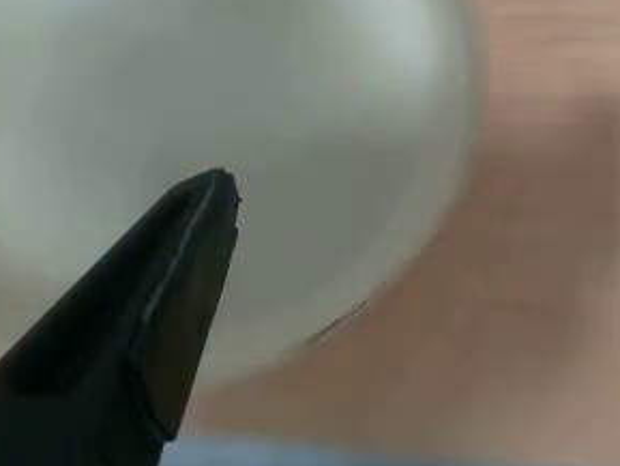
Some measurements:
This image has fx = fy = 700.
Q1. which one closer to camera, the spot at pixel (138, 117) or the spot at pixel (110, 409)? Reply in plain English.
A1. Of the two, the spot at pixel (138, 117) and the spot at pixel (110, 409), the one nearest the camera is the spot at pixel (110, 409).

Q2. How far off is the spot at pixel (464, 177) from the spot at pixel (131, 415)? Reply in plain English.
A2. The segment joining the spot at pixel (131, 415) and the spot at pixel (464, 177) has a length of 4.6 inches.

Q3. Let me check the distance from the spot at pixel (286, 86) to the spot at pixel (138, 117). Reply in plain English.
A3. The distance of the spot at pixel (286, 86) from the spot at pixel (138, 117) is about 1.7 inches.

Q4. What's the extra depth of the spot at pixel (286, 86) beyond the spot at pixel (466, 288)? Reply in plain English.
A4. The distance from the camera to the spot at pixel (286, 86) exceeds that to the spot at pixel (466, 288) by 1.1 inches.

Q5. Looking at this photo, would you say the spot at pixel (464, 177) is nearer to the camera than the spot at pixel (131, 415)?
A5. no

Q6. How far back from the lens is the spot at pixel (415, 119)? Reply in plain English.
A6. From the lens, the spot at pixel (415, 119) is about 7.5 inches away.

